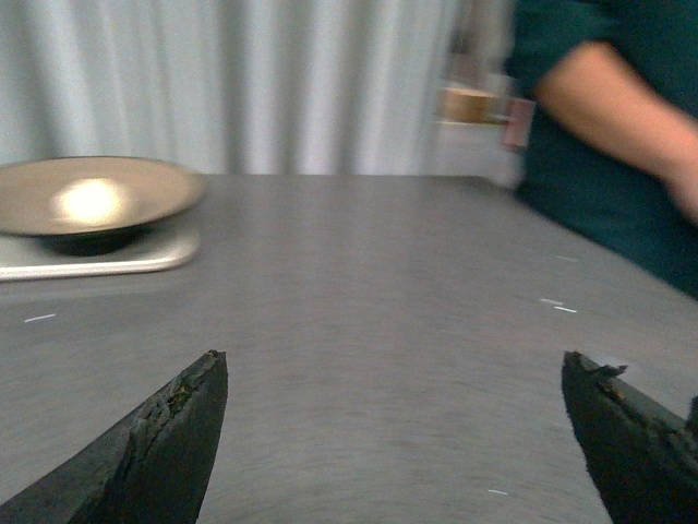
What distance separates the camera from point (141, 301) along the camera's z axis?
0.368 meters

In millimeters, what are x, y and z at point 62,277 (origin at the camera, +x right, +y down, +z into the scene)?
(-256, 9, 384)

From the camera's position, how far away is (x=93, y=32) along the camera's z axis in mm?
541

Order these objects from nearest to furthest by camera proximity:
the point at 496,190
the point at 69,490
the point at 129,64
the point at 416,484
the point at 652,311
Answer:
1. the point at 69,490
2. the point at 416,484
3. the point at 652,311
4. the point at 129,64
5. the point at 496,190

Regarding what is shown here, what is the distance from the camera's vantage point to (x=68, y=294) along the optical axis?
0.365m

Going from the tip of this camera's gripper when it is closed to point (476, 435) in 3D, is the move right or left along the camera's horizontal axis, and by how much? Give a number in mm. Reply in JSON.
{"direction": "right", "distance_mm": 75}

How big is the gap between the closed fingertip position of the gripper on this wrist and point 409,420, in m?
0.207

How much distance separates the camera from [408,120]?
722 mm

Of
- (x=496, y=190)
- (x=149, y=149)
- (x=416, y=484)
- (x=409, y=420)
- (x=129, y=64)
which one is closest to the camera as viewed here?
(x=416, y=484)

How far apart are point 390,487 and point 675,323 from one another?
1.212 feet

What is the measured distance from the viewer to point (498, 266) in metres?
0.507

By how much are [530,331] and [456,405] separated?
0.134 m

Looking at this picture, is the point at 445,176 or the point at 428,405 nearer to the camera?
the point at 428,405

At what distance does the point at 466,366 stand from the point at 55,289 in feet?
1.149

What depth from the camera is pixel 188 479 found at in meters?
0.083

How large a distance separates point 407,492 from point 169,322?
0.222 meters

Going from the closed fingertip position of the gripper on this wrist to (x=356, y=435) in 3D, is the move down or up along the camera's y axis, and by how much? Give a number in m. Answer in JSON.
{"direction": "down", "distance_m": 0.083}

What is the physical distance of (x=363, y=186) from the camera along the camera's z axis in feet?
2.376

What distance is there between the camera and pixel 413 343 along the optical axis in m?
0.363

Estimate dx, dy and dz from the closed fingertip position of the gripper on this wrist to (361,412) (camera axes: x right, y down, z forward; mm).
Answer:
(0, 74, 190)

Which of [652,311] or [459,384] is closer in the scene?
[459,384]

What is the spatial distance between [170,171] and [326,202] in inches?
8.59

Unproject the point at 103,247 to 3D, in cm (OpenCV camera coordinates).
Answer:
(-23.8, -1.9, 41.7)

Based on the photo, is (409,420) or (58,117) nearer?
(409,420)

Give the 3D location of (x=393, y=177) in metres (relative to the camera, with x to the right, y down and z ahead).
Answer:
(0.079, -0.162, 0.783)

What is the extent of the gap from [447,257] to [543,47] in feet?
0.984

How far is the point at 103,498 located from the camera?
0.060 metres
